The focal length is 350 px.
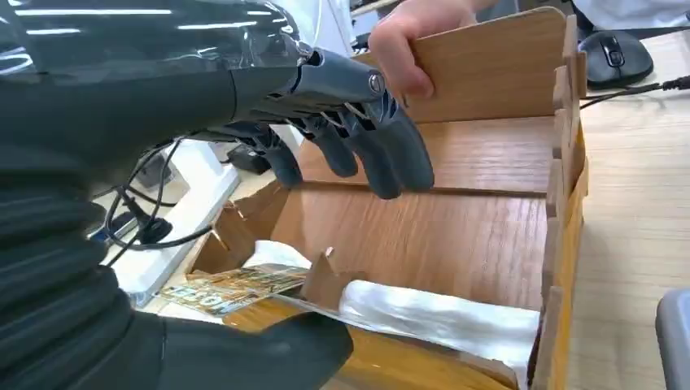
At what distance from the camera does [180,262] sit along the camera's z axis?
36.6 cm

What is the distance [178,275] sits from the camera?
348 mm

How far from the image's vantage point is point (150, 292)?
326mm

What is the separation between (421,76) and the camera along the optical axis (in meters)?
0.23

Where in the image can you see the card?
(235, 286)

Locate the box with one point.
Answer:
[480,244]
